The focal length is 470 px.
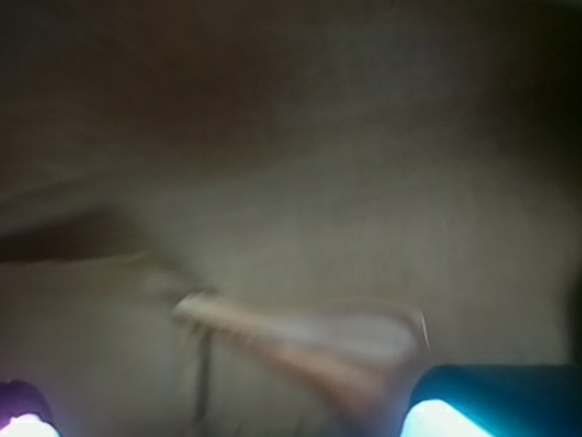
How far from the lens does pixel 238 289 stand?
12.8 centimetres

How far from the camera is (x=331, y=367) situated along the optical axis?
0.124 metres

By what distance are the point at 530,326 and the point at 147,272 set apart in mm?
104

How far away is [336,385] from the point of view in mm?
123

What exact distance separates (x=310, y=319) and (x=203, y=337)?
30 mm

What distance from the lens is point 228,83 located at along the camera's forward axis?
11.9 centimetres

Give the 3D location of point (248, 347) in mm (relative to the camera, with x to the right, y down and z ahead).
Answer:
(-11, 35, 125)

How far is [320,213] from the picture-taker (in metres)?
0.131

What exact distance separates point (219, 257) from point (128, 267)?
0.085ft

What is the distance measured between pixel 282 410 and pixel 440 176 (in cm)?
7.6

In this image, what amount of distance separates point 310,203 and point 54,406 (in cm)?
9.4

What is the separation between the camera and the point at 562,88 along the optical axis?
5.09 inches

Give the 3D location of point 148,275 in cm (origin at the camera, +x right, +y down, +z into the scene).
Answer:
(-4.0, 1.6, 12.7)

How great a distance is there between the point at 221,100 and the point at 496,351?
97 mm

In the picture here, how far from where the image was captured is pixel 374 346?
0.126 m

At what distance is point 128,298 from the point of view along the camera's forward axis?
12.6cm

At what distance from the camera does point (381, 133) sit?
132mm

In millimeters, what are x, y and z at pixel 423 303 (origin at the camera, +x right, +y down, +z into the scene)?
(35, 23, 128)
